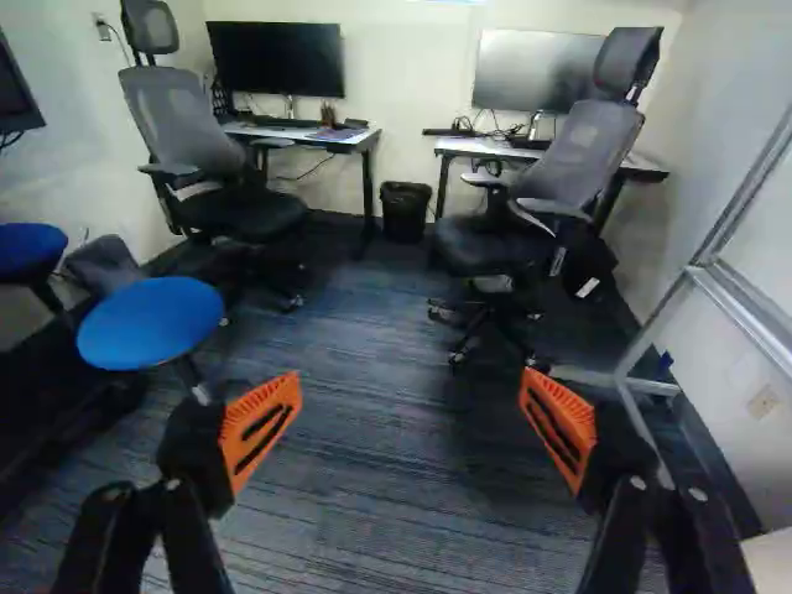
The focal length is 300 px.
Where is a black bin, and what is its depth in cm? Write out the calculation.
Pixel: (405, 201)
Endpoints: (405, 182), (405, 243)
Span in the image = 243 - 182 = 61 px
Physical span: about 43.9 cm
Distance = focal length * physical span / span in the image = 300 * 43.9 / 61 = 215.9 cm
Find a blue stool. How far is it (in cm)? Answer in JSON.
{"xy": [150, 324], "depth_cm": 72.8}
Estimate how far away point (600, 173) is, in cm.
99.2
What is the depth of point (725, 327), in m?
1.07
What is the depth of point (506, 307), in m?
1.65
